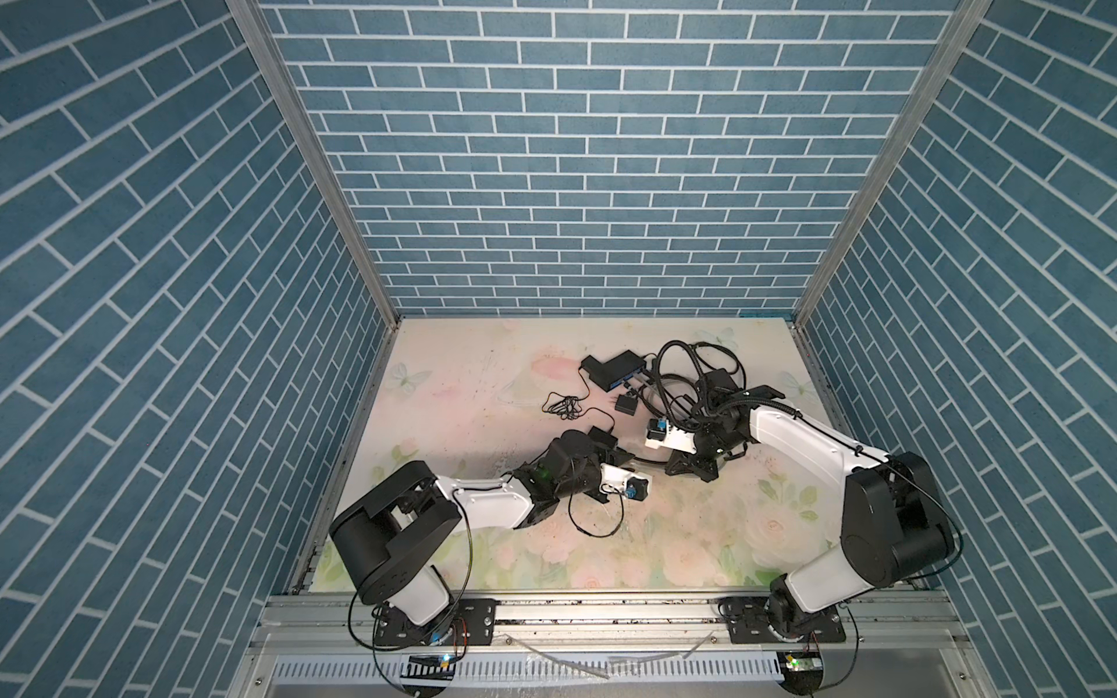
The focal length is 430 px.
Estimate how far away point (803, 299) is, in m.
1.229
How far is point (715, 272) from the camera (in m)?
1.160
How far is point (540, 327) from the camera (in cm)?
123.5
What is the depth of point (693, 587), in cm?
80.1
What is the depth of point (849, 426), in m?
1.067
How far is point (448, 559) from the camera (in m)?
0.824
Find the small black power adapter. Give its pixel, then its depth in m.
(626, 403), 1.037 m
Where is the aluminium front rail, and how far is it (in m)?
(631, 625), 0.765 m
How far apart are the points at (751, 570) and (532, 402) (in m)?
0.587
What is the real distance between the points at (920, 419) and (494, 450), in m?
0.878
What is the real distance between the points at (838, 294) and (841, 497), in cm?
79.7
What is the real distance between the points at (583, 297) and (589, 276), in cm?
7.9
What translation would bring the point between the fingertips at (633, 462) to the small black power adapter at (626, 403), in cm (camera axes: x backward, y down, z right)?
-19.1, -9.4, 0.7
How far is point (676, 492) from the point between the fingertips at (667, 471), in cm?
9.0
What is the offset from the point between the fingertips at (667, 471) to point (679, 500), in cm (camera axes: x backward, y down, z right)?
-4.8, 7.4, 3.4
